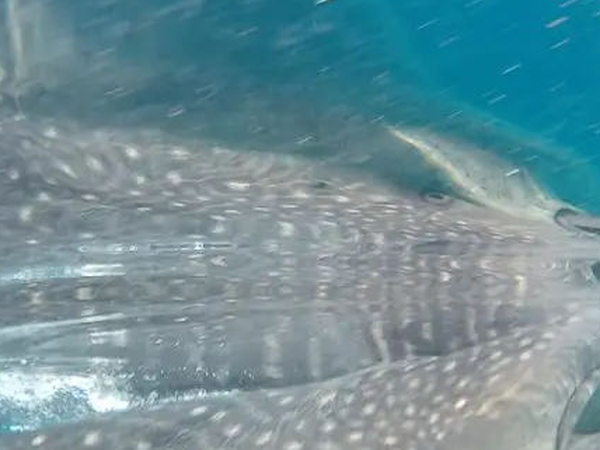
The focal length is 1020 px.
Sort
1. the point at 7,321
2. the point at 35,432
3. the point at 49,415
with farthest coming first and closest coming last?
the point at 49,415
the point at 7,321
the point at 35,432

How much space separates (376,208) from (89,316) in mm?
3496

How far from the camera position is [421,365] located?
496cm

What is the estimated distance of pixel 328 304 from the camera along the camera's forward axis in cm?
818

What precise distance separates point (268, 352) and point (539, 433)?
11.2ft

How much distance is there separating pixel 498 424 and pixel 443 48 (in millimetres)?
2567

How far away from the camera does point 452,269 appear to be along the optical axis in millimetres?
7910

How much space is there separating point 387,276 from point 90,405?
4671 millimetres

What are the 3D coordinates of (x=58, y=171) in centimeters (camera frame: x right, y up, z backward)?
(-156, 34, -666)

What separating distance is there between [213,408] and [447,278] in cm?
302

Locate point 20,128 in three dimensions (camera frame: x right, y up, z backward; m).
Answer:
(-1.63, 0.56, -6.03)

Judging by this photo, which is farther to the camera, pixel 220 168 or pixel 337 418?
pixel 220 168

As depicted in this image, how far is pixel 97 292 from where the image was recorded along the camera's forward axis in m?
9.09

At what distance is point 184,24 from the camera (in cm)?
534

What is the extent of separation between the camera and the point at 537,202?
8.35 m

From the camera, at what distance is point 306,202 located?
743 centimetres

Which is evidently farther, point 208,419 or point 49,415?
point 49,415

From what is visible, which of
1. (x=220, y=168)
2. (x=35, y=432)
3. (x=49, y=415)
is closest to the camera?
(x=35, y=432)

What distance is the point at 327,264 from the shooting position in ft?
27.3

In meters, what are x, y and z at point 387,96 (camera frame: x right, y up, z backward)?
(0.53, 0.77, -6.20)

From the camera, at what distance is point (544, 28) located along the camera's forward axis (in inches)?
235

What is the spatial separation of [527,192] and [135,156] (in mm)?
3258

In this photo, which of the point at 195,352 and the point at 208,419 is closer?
the point at 208,419
